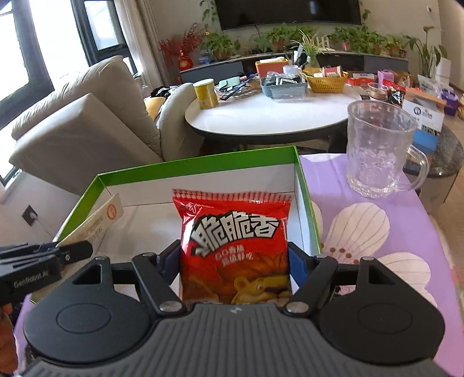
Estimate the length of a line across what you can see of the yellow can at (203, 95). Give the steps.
True size ≈ 7.9 cm
Edge pixels: (196, 97), (215, 92)
Size in the image = √((215 − 196)² + (97 − 92)²) = 20 px
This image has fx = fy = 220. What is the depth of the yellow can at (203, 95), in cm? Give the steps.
Depth = focal length × true size / size in the image = 220 × 7.9 / 20 = 86.9 cm
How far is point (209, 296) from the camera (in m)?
0.11
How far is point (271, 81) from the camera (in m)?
0.78
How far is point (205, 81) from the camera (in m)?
0.80
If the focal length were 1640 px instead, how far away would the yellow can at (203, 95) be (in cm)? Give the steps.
Depth = focal length × true size / size in the image = 1640 × 7.9 / 20 = 647.8 cm
